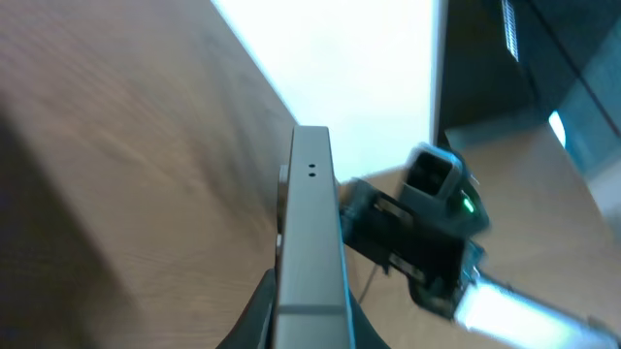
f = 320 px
Question: I'd like to know the distance between the spot at (80, 255) and the spot at (278, 119). (Unit: inches)
Answer: 21.6 inches or so.

Question: How far into the scene is the spot at (375, 88), counting from the camera, in inches?
Answer: That's 30.6 inches.

Question: Seen from the camera, which is farther off, the spot at (278, 119) or the spot at (83, 248)?
Answer: The spot at (278, 119) is the farther one.

Question: How far is the spot at (583, 64) from where the picture was taken, in inches?
Answer: The camera is 99.0 inches from the spot at (583, 64).

Question: how far away is the spot at (80, 255) from the camera in this shot
(Unit: inches)
Answer: Roughly 7.6 inches.

Question: How far would I have to move to get from the spot at (583, 64) to the spot at (375, 88) in a straight line, in inches?
Answer: Somewhere around 108.3 inches.

Question: Verify: the spot at (354, 159) has smaller depth from the camera than the spot at (333, 246).
Answer: nope

Question: What's the distance between the spot at (83, 248) and the spot at (354, 159), in inches?
Answer: 38.6 inches

